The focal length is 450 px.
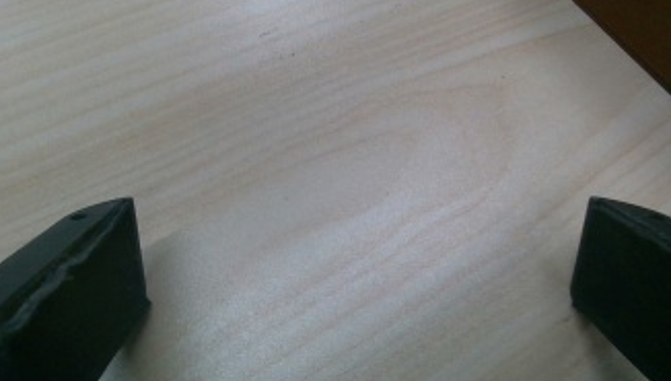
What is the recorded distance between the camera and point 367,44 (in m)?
0.132

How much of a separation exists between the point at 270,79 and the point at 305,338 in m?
0.071

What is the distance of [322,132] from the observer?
0.118 meters

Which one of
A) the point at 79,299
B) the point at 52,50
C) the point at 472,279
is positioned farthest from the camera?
the point at 52,50

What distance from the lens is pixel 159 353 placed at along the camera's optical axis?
93 millimetres

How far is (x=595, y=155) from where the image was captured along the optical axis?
4.66 inches

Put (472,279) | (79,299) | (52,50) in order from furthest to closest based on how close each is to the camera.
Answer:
(52,50)
(472,279)
(79,299)

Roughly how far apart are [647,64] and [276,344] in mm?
127

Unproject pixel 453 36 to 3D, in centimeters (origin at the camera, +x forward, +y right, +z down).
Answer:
(13.5, 3.5, -4.6)

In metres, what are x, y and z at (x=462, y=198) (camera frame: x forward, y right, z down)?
(0.111, 0.031, 0.002)

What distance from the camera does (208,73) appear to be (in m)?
0.126

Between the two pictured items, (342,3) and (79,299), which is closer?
(79,299)

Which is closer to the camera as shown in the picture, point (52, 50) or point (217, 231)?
point (217, 231)

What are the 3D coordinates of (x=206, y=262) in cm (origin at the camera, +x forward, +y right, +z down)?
(10.2, -3.0, 1.7)

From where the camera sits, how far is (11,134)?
4.49 inches

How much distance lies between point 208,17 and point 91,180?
6.1cm

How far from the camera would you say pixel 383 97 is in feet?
0.407

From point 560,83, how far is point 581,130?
0.016 meters

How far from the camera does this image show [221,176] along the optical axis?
11.1 cm

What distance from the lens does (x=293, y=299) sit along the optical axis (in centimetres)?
9.9

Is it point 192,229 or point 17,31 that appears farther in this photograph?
point 17,31

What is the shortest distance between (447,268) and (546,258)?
2.3 centimetres
